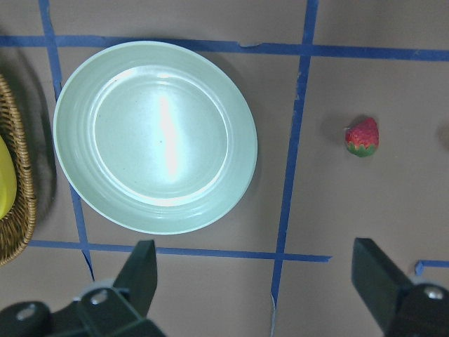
Query: Horizontal and vertical move so the jaws point at the plate near (x=155, y=135)?
Result: 9.1 centimeters to the left, then 3.4 centimeters up.
Query: The plate near (x=155, y=135): still ahead of the fingertips after they advance 10 centimeters in the direction they face? Reply YES or NO.
Result: YES.
